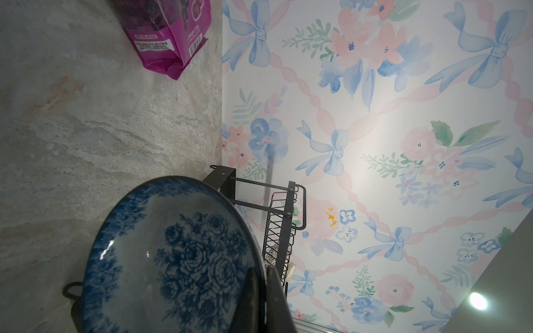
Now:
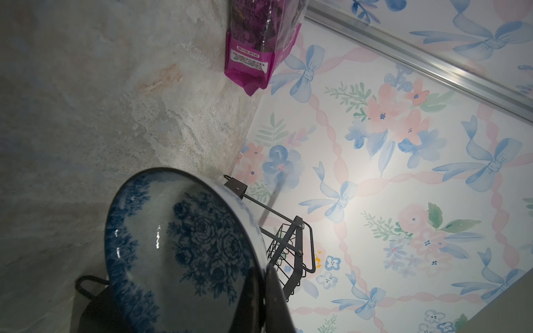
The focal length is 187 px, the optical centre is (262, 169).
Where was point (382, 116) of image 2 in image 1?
[351, 47]
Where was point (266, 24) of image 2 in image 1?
[142, 0]
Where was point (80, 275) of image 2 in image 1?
[64, 283]
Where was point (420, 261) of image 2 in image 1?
[440, 186]
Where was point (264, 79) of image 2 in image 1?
[179, 56]
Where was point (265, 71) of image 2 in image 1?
[172, 48]
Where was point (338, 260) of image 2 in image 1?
[352, 211]
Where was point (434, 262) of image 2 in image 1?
[456, 183]
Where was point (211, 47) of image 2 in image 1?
[108, 47]
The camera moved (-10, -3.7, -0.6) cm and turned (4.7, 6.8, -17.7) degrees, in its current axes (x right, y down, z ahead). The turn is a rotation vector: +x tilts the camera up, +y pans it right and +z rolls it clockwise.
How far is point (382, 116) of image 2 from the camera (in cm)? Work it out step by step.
In image 1: (351, 47)
Lens distortion: small, but non-square pixels can throw off triangulation
Depth ≈ 52.8 cm
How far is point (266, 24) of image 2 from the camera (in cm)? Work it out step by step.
In image 1: (142, 0)
Lens distortion: small, but non-square pixels can throw off triangulation
Depth ≈ 20.5 cm
